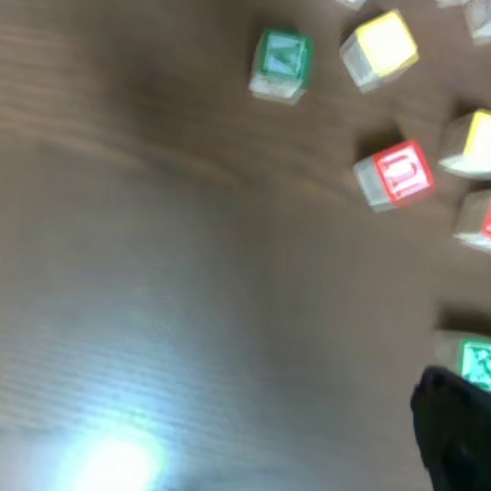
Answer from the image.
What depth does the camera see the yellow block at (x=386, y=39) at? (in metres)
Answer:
0.298
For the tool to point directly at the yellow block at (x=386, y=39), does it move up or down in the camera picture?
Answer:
up
